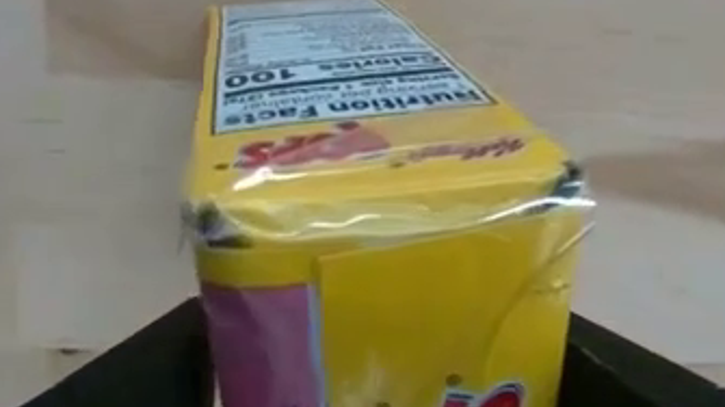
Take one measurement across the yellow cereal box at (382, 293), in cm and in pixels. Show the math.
Physical size ≈ 4.4 cm
Edge pixels: (202, 293), (570, 293)
Size in pixels = 570 - 202 = 368 px
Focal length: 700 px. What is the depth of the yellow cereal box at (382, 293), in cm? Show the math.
Depth = focal length * physical size / size in pixels = 700 * 4.4 / 368 = 8.4 cm
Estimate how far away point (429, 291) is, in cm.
8.0
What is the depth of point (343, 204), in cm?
7.7
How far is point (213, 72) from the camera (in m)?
0.128
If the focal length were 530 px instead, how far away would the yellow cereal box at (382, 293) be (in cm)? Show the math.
Depth = focal length * physical size / size in pixels = 530 * 4.4 / 368 = 6.3 cm
